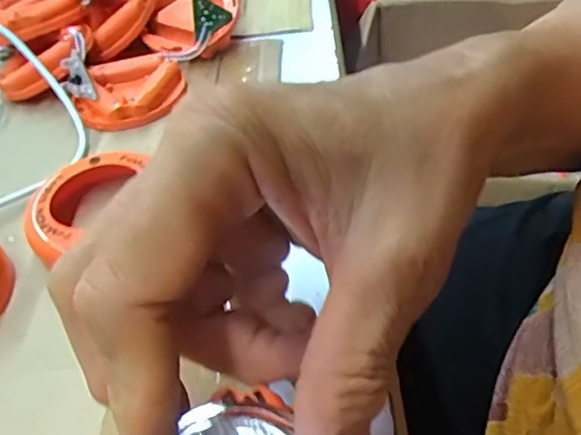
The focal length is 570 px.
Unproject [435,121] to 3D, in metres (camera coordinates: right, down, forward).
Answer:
(0.037, -0.025, 0.145)

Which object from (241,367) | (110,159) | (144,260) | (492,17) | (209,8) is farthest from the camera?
(492,17)

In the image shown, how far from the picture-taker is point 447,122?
146 mm

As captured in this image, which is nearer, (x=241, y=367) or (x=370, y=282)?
(x=370, y=282)

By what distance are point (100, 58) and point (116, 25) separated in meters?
0.03

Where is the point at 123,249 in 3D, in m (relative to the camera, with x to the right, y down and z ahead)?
(-0.037, 0.007, 0.125)

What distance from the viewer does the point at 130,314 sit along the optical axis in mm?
125

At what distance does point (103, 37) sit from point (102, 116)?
0.07 meters

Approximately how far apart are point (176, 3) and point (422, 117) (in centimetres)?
26.6

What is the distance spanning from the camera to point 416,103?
14.8 centimetres

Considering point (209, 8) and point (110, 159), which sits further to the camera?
point (209, 8)

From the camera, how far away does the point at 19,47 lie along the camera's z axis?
1.043 ft

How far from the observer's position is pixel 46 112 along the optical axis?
1.089 ft

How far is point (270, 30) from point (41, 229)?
20.9cm

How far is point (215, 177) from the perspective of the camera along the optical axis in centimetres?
12.9

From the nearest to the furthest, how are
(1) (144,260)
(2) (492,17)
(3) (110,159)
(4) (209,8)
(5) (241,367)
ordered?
(1) (144,260) < (5) (241,367) < (3) (110,159) < (4) (209,8) < (2) (492,17)

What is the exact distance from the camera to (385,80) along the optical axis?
153 mm

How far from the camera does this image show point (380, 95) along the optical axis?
148 millimetres

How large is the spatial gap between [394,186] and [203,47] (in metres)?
0.24

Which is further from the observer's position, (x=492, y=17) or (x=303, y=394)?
(x=492, y=17)

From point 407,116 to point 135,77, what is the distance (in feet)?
0.76

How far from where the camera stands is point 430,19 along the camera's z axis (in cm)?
89.5

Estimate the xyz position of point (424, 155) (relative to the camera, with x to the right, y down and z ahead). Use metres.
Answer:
(0.033, -0.015, 0.141)
